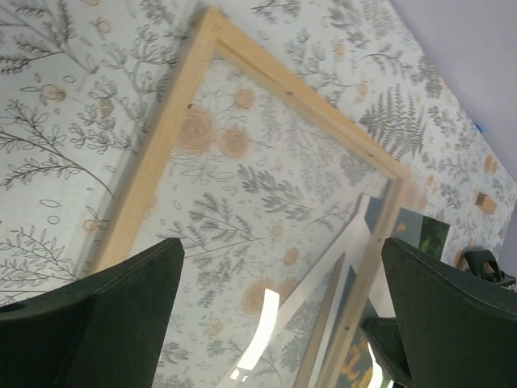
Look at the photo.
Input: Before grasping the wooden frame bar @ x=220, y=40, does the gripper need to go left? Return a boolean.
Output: True
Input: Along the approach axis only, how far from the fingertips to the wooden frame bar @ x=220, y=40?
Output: 19.3 centimeters
